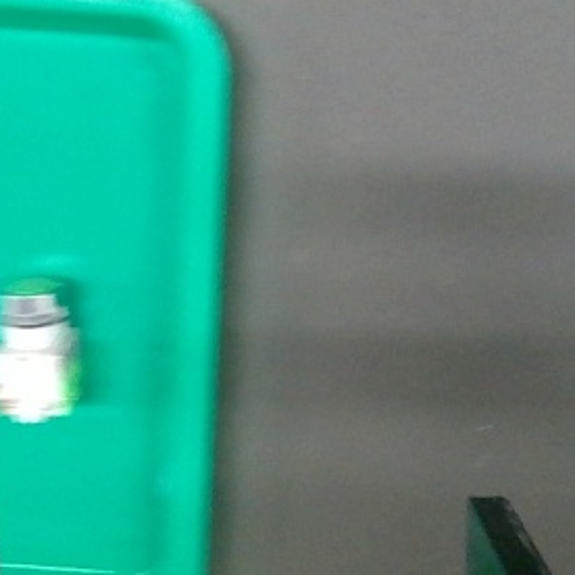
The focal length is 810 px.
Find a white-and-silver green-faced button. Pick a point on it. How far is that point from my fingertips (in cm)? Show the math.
Where the fingertips would meet: at (234, 553), depth ≈ 16.4 cm
White-and-silver green-faced button: at (32, 353), depth ≈ 36.6 cm
Ahead = object depth - fingertip depth = 36.6 - 16.4 = 20.2 cm
Right of the fingertips ≈ -10.5 cm
Down from the fingertips ≈ -1.5 cm
Distance = √(ahead² + right² + down²) = √(20.2² + (-10.5)² + (-1.5)²) = 22.8 cm
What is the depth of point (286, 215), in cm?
38.1
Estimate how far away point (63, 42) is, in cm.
35.8
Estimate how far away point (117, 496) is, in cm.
42.4
